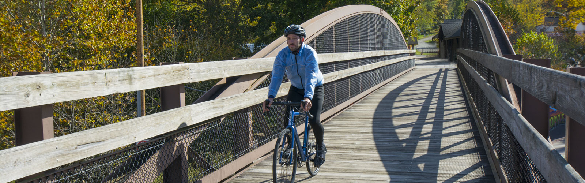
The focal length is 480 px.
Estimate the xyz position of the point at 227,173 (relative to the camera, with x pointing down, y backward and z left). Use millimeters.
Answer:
(784, -4609, 623)

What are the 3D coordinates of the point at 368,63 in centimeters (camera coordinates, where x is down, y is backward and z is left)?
(-67, -1166, -184)

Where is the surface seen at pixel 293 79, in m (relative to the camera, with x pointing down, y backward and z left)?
(-0.11, -4.52, -0.01)

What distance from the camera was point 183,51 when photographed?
34000mm

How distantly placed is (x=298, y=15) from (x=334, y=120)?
23539 millimetres

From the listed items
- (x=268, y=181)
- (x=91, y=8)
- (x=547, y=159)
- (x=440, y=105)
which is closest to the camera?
(x=547, y=159)

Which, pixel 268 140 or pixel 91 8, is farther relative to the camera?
pixel 91 8

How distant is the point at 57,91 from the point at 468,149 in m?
4.68

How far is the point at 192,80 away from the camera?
3.92 meters

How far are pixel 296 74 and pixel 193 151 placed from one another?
115cm

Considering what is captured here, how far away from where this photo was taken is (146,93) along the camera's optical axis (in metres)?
29.4

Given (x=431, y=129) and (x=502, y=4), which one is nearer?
(x=431, y=129)

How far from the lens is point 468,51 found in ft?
34.9

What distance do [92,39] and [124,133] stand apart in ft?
81.4

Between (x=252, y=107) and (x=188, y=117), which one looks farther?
(x=252, y=107)

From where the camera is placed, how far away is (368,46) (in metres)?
11.8

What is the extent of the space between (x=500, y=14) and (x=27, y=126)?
189 feet

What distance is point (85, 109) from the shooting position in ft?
72.8

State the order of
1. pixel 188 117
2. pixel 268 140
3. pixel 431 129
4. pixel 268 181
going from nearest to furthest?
pixel 188 117
pixel 268 181
pixel 268 140
pixel 431 129

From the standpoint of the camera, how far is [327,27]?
8047mm

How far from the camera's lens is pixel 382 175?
4816 millimetres

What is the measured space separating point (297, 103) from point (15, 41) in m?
22.9

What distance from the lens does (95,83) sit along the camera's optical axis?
114 inches
